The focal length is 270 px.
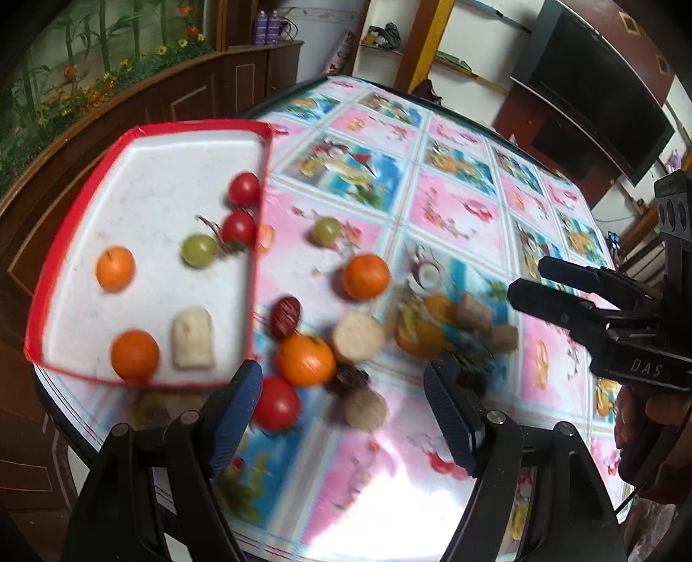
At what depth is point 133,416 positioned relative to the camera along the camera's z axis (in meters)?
0.119

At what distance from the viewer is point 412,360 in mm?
186

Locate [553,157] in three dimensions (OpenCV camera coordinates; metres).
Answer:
(1.333, -0.857, 1.124)

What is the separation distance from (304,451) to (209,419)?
0.304ft

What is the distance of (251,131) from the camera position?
10.40 inches

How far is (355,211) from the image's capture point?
0.252 meters

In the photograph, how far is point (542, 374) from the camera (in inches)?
7.80

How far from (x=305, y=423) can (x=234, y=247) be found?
133 millimetres

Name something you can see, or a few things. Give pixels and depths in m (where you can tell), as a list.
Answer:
- orange (366,276): 0.182 m
- red tray (40,303)

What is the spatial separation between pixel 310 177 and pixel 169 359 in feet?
0.728

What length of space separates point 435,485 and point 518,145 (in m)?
1.760

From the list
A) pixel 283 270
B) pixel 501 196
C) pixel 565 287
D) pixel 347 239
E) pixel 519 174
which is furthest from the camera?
pixel 519 174

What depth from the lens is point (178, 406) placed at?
5.31 inches

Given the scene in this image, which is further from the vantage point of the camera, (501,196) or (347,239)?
(501,196)

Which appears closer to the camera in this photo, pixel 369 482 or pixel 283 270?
pixel 369 482

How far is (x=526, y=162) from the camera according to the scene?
18.94 inches

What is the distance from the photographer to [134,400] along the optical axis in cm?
12.6

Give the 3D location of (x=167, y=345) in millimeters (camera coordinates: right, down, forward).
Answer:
(-118, 36, 149)
